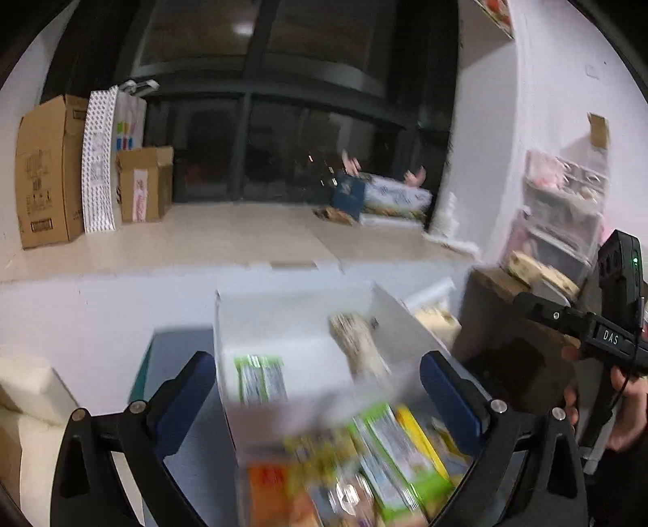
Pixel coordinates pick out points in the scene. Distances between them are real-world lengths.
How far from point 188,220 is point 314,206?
0.496 meters

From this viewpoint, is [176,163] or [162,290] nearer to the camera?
[162,290]

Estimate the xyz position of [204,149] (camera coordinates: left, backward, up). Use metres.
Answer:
(0.419, -0.746, 0.476)

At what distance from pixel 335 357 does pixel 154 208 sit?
24.17 inches

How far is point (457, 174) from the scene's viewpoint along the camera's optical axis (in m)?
0.760

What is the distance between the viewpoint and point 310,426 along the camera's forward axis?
25.2 cm

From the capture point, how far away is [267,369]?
37.6 cm

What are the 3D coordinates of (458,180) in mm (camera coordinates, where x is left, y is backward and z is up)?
(-512, -761, 370)

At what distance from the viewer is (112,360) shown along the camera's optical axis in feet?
1.290

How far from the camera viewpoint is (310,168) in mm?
924

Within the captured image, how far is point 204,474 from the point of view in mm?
204

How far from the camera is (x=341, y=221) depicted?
792 mm

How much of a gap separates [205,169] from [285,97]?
1.307 ft

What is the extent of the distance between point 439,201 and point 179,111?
40.67 inches

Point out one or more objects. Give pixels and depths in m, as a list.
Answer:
- green snack packet (261,379): 0.354 m
- brown cabinet (506,324): 0.958 m
- pale wrapped snack (361,345): 0.393 m
- white open box (284,320): 0.421 m

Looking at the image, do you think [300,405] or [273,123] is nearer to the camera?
[300,405]

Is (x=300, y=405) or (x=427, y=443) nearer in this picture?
(x=300, y=405)

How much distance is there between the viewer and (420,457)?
0.678 ft
